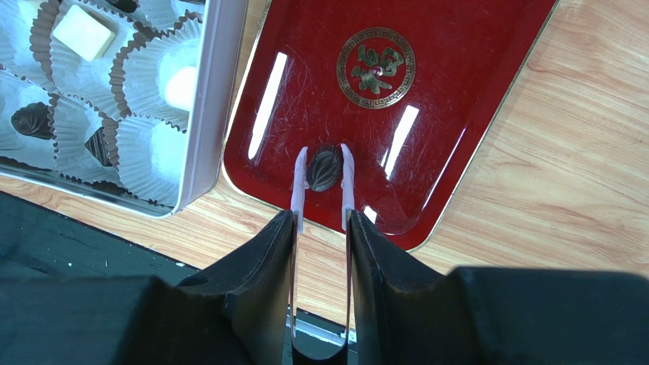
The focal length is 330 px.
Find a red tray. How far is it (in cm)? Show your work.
Position in the image: (457, 91)
Opposite edges: (257, 49), (487, 127)
Span in the image = √((487 − 257)² + (127 − 49)²) = 243 px
Actual span ≈ 16.7 cm
Depth = focal length × actual span / span in the image = 330 × 16.7 / 243 = 22.7 cm
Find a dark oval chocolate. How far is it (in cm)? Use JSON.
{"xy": [324, 168], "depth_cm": 23.6}
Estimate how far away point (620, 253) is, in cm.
24.9
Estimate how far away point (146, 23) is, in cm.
21.5
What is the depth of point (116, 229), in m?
0.292
